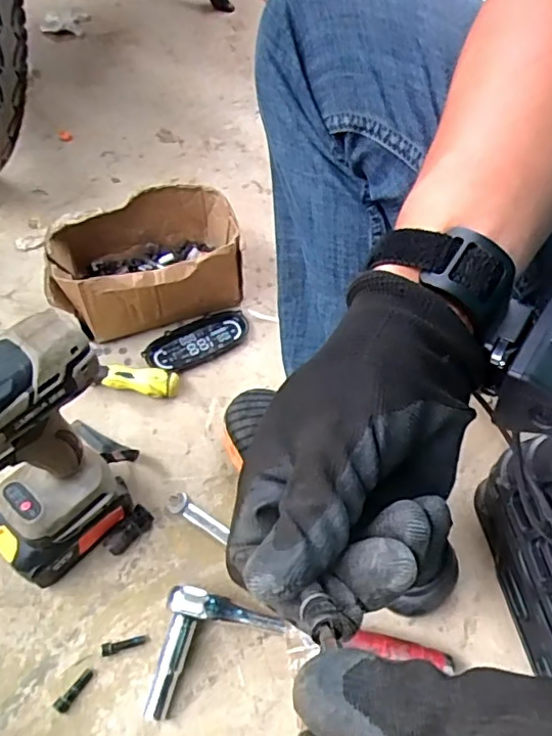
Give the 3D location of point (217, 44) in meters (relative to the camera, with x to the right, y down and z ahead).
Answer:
(-0.121, -0.664, 1.172)

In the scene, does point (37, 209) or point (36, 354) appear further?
point (37, 209)

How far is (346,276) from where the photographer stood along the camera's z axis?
1.279 feet

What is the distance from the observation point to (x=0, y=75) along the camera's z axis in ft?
2.089

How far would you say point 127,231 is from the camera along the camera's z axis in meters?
0.744

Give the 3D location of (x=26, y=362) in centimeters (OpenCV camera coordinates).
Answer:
(-16.2, -0.4, 37.1)

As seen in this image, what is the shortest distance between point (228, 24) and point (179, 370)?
934 millimetres

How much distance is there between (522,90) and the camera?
0.257m

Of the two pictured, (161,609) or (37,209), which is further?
(37,209)

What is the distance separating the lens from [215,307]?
0.708 metres

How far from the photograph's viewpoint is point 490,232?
0.248 m

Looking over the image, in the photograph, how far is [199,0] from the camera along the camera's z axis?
125.1cm

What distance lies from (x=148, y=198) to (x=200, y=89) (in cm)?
44.2

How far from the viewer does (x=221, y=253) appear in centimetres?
65.3

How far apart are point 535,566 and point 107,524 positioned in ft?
1.257

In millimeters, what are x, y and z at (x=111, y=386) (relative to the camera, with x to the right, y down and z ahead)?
(-184, 21, 640)

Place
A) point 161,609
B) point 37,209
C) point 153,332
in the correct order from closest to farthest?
point 161,609 → point 153,332 → point 37,209

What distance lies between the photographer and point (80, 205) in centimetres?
82.6

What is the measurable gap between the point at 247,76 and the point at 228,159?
0.283 meters

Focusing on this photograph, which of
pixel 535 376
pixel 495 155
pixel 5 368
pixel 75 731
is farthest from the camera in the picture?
pixel 75 731

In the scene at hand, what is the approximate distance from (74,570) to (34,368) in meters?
0.253

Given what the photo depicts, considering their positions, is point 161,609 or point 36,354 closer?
point 36,354

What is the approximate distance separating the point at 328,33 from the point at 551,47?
129 millimetres
